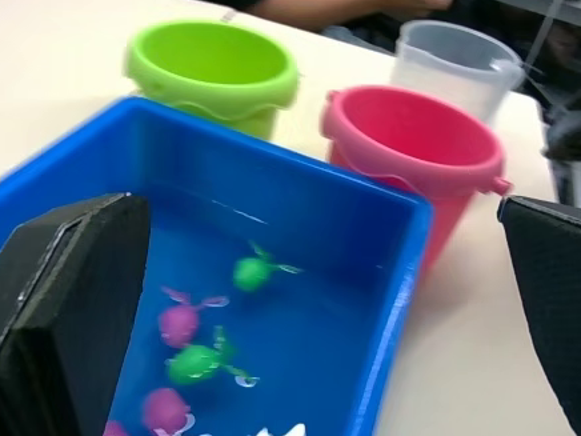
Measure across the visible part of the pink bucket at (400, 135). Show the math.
Real size: about 11.1 cm
Opposite edges: (360, 86), (464, 211)
Size in the image = sqrt((464 - 360)^2 + (211 - 86)^2) = 163 px
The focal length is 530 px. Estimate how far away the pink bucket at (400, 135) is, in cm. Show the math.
Depth = focal length * real size / size in the image = 530 * 11.1 / 163 = 36.1 cm
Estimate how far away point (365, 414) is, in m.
0.191
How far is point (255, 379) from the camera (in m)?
0.259
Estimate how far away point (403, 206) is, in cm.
29.5
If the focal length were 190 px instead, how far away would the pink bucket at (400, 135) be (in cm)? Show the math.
Depth = focal length * real size / size in the image = 190 * 11.1 / 163 = 12.9 cm
